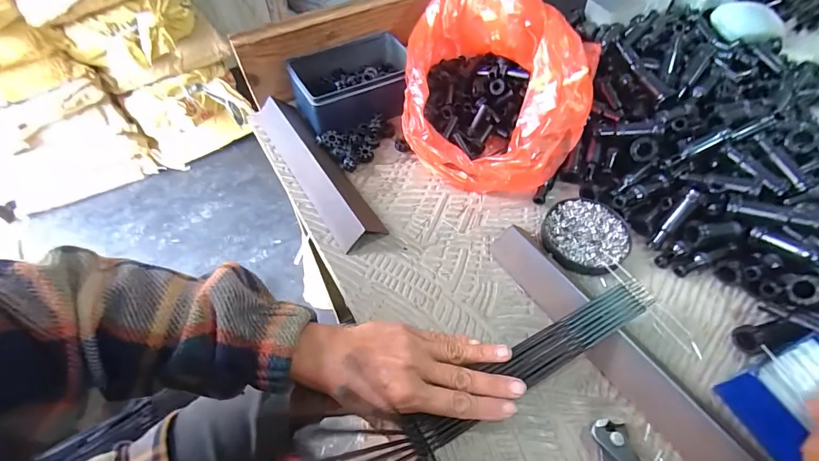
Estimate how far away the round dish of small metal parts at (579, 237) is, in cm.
40.1
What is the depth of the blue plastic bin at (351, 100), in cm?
49.8
